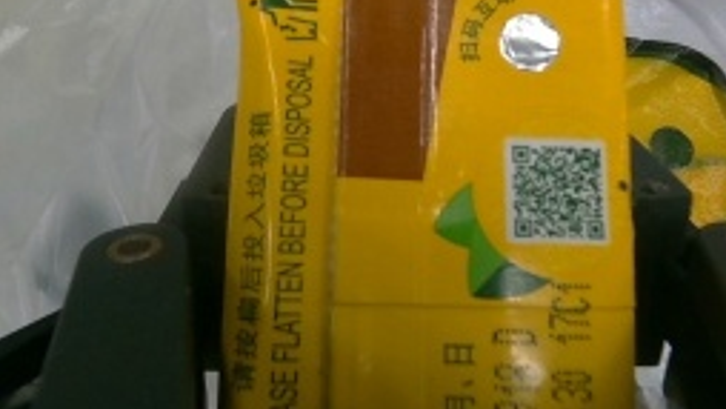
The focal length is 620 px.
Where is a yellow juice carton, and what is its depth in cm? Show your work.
Position in the image: (430, 301)
Endpoints: (230, 204), (627, 204)
Span in the image = 627 - 230 = 397 px
Physical span ≈ 4.6 cm
Depth = focal length · physical span / span in the image = 620 · 4.6 / 397 = 7.2 cm
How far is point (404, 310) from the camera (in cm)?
7.0
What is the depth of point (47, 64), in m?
0.174
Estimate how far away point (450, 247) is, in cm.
7.1
